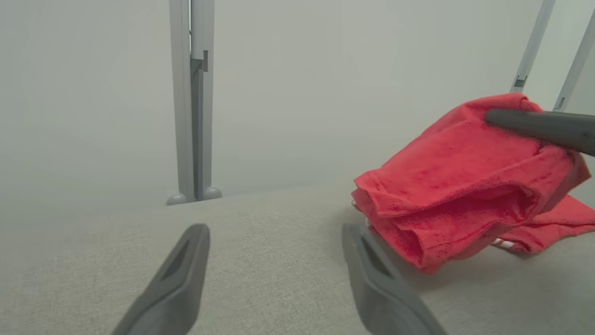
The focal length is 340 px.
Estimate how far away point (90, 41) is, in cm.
48.7
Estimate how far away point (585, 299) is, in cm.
27.0
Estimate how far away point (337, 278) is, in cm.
26.1
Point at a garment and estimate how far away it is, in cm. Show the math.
Pixel: (465, 185)
Edge pixels: (387, 241), (530, 138)
Span in the image = √((530 − 387)² + (241 − 138)²) = 176 px
Physical span ≈ 13.0 cm
Depth = focal length × physical span / span in the image = 340 × 13.0 / 176 = 25.1 cm
